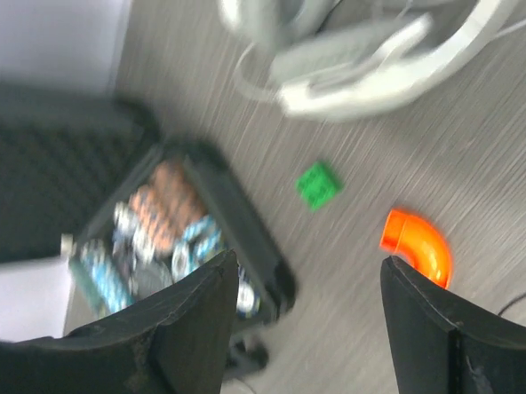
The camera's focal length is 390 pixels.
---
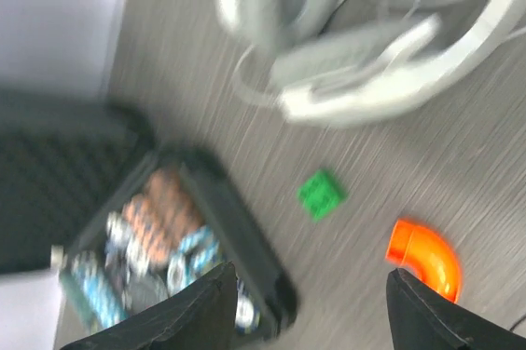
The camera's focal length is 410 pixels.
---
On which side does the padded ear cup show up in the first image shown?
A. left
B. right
B.
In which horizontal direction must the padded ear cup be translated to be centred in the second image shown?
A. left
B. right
A.
